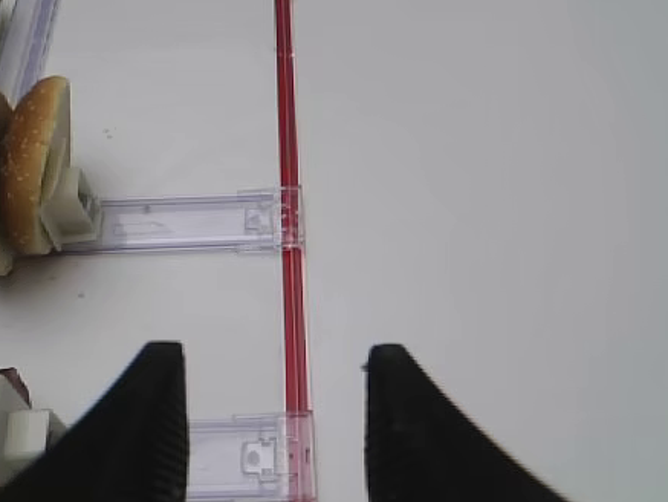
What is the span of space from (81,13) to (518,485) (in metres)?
0.385

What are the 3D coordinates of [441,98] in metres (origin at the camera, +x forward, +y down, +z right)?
(0.364, -0.074, 0.052)

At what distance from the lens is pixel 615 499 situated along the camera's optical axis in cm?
27.4

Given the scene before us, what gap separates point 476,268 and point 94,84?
0.210 m

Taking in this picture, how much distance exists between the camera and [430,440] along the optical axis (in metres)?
0.089

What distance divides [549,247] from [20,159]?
216mm

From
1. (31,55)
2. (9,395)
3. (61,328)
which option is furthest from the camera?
(31,55)

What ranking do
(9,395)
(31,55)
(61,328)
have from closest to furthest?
(9,395), (61,328), (31,55)

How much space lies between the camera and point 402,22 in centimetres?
39.2

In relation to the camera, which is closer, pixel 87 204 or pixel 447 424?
pixel 447 424

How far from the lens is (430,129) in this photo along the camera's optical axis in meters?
0.355

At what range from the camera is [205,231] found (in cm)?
32.8

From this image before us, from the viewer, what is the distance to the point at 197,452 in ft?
0.943

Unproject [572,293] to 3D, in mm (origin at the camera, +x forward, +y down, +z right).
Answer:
(310, 16, 95)

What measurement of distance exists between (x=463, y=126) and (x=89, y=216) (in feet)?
0.580

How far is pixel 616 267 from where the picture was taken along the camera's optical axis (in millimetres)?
317

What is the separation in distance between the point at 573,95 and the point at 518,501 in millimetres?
320

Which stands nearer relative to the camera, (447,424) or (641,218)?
(447,424)

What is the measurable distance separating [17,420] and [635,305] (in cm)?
23.4

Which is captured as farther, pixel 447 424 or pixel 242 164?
pixel 242 164

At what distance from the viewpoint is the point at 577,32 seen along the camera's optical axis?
0.387 metres

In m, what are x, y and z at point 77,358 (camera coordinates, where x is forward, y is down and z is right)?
(0.298, 0.043, -0.103)

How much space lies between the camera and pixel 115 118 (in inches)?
14.08
